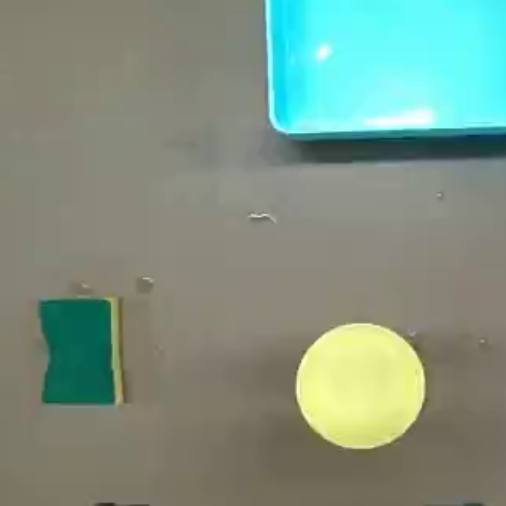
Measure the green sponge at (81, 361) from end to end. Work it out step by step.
Physical size ~ 10.5 cm
Edges: (80, 299), (82, 403)
Size in the image = sqrt((82 - 80)**2 + (403 - 299)**2) = 104 px
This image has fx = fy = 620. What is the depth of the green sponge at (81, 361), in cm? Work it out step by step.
Distance from the camera = focal length * physical size / size in the image = 620 * 10.5 / 104 = 62.6 cm
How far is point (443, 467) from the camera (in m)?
0.630
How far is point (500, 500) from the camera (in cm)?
63.7
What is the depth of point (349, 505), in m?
0.635
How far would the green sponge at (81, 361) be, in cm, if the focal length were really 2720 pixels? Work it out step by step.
Distance from the camera = focal length * physical size / size in the image = 2720 * 10.5 / 104 = 274.6 cm
